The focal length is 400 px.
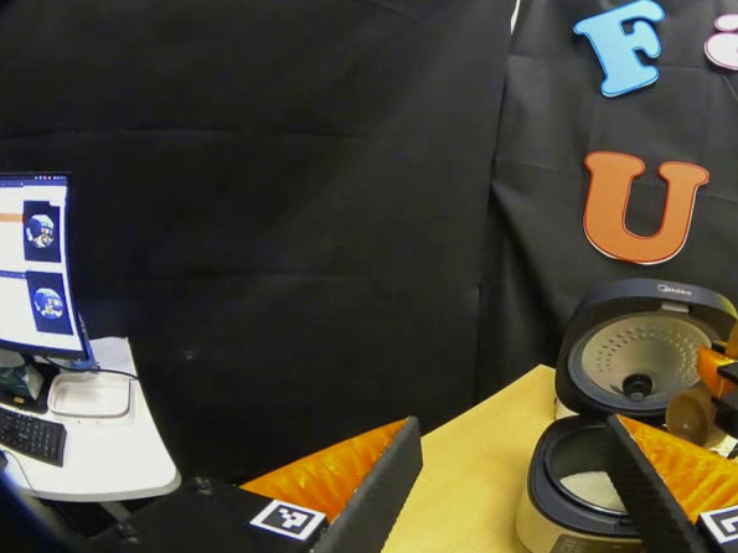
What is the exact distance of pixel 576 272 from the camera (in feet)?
2.842

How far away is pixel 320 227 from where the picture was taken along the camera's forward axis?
81.1cm

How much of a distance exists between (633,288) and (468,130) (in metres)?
0.723

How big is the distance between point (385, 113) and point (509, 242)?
1.636ft

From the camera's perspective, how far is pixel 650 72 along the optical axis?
2.213ft

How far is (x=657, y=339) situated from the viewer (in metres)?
0.328

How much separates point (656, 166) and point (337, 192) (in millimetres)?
738

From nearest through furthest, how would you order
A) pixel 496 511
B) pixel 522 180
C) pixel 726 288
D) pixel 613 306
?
pixel 613 306, pixel 496 511, pixel 726 288, pixel 522 180

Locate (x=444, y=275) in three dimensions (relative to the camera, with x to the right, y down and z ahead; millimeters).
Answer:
(189, -2, 977)

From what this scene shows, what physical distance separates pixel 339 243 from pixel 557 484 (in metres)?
0.653

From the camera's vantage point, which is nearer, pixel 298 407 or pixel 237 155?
pixel 237 155

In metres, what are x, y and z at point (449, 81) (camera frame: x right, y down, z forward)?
(0.156, -0.529, 0.833)

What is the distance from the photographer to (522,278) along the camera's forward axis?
0.979m

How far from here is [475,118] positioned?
895mm

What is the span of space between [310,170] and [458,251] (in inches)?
17.30

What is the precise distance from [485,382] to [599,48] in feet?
3.687

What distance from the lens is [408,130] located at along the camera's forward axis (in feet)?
2.724

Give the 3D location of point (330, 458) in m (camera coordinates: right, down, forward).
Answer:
(-0.018, 0.066, 0.119)

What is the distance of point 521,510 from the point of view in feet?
1.134

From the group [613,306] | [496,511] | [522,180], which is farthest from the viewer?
[522,180]

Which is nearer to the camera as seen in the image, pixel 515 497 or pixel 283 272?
pixel 515 497

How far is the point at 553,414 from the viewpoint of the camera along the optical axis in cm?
63.7

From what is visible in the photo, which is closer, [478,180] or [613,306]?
[613,306]
